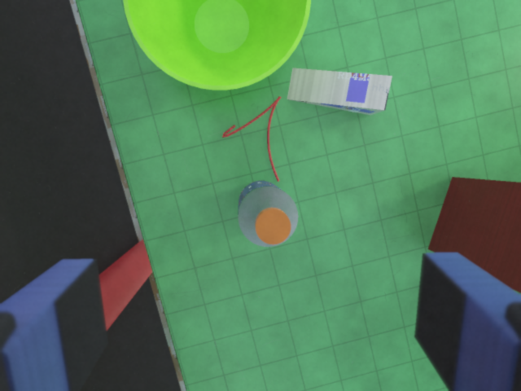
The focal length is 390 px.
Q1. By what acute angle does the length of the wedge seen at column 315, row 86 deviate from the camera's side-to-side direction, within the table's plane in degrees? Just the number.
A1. 10

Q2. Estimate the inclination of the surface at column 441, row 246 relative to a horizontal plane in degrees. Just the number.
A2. 90

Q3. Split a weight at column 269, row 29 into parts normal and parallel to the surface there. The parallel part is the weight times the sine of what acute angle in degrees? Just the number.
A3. 53

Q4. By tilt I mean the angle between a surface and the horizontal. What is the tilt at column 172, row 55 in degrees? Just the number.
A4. 59

